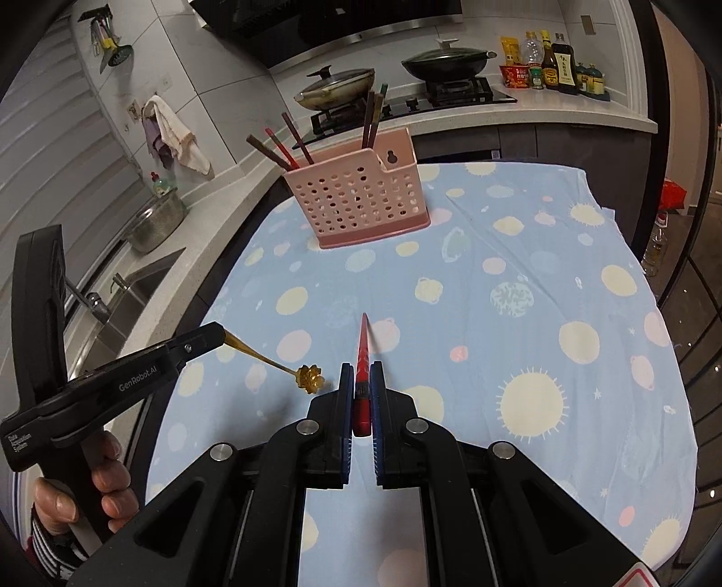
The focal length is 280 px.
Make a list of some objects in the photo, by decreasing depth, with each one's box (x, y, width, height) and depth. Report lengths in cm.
metal pot: [294, 65, 81, 46]; 73.5 cm
gas stove: [302, 77, 215, 67]; 70.0 cm
metal pot: [124, 190, 63, 63]; 69.7 cm
white towel: [143, 95, 68, 80]; 67.3 cm
pink plastic basket: [284, 127, 146, 122]; 37.3 cm

